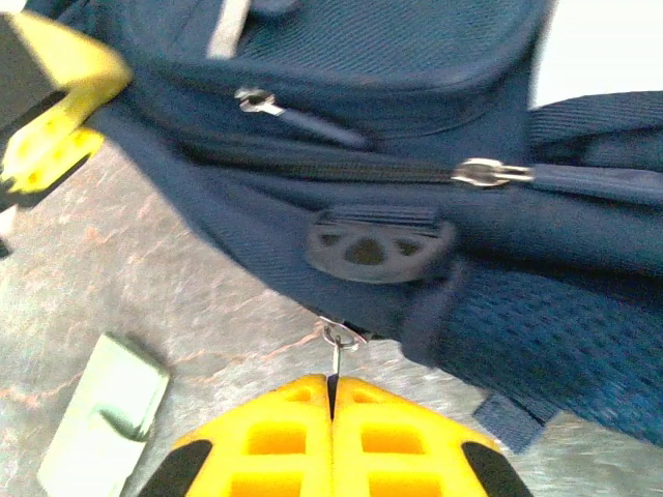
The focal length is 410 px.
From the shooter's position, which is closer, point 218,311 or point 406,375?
point 406,375

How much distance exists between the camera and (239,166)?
0.139 metres

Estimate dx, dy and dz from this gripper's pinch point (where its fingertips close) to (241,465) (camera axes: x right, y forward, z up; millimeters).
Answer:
(-14, -35, 3)

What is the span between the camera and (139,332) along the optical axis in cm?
29.6

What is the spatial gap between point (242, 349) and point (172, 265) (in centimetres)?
9.9

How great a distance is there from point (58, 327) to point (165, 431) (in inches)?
6.71

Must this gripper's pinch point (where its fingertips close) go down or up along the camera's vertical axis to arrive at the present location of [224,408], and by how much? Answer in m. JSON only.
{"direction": "down", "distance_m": 0.062}

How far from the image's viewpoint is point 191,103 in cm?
14.8

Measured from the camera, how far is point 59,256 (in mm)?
388

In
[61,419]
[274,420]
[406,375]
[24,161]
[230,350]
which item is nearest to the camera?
[274,420]

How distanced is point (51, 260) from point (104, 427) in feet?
0.707

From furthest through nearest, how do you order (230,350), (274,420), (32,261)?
(32,261), (230,350), (274,420)

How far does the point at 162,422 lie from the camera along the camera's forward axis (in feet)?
0.846

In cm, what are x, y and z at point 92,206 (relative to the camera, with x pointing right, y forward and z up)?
(-23.4, 38.7, 3.7)

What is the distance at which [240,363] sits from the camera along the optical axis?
243 millimetres

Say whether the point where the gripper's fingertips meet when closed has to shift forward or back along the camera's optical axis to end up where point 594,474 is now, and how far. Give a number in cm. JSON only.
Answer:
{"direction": "forward", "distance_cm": 5.5}

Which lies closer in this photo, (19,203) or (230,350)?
(19,203)

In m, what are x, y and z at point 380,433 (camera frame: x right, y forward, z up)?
(0.008, 0.071, -0.033)

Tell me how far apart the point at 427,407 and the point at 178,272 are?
0.200 meters

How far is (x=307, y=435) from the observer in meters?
0.068

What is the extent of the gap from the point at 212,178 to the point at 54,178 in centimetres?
8.4

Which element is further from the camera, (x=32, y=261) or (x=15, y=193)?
(x=32, y=261)

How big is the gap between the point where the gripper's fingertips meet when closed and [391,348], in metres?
0.112

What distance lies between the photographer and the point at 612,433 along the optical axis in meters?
0.149

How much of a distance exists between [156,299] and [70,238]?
0.160 m

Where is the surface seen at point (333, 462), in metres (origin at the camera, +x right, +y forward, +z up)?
(0.000, 0.059, -0.032)

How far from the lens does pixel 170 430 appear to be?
25.3 centimetres
